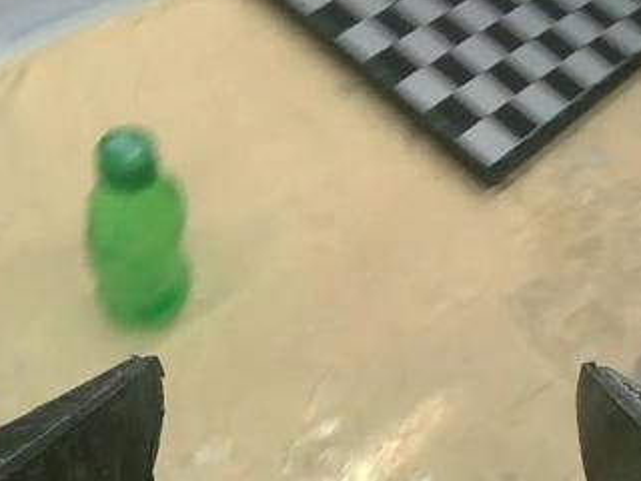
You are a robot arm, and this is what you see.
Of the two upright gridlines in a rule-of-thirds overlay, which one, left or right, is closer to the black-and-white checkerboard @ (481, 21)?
right
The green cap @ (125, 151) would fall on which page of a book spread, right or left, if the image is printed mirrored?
right
